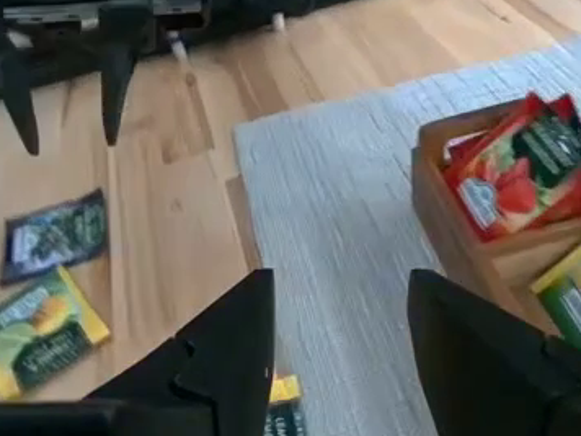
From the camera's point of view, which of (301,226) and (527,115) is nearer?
(527,115)

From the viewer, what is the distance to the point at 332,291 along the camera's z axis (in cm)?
31.1

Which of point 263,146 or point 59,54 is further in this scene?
point 59,54

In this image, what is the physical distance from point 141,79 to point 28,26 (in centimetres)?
21.5

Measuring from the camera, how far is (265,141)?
417mm

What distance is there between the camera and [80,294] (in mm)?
339

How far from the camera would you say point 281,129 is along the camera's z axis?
16.68 inches

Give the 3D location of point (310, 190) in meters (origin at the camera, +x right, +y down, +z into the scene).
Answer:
(0.015, -0.020, 0.372)

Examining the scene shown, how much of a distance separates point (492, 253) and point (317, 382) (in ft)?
0.360

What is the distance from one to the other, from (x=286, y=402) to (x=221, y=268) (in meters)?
0.101

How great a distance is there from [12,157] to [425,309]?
1.504 feet

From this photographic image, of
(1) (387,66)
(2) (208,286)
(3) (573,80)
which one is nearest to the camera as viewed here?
(2) (208,286)

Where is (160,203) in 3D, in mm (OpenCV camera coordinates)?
(-95, -11, 389)

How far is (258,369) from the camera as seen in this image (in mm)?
83

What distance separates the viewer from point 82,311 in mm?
329

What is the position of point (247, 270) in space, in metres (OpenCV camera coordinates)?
(-0.027, 0.032, 0.333)

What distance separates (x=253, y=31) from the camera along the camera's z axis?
0.544m

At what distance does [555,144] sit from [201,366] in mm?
250

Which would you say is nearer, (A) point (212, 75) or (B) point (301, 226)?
(B) point (301, 226)

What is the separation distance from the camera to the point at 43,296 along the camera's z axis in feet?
1.125

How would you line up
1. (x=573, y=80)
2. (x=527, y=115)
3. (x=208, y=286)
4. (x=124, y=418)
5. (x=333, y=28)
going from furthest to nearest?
(x=333, y=28) > (x=573, y=80) > (x=208, y=286) > (x=527, y=115) > (x=124, y=418)

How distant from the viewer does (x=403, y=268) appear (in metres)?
0.313
